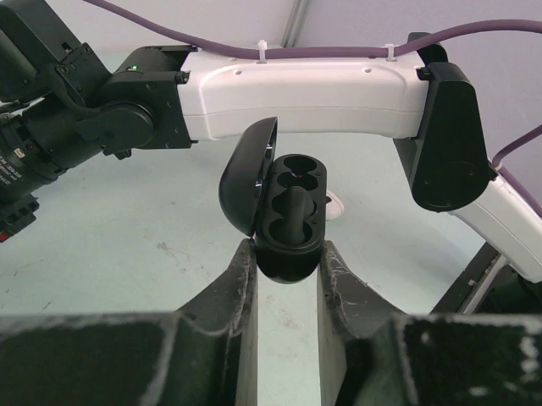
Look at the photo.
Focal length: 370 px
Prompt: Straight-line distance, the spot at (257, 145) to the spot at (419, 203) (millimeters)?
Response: 204

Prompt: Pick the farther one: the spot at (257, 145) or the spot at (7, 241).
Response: spot at (7, 241)

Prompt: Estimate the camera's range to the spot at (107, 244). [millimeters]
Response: 416

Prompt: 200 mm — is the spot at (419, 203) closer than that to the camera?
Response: No

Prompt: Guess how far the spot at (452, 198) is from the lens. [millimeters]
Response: 285

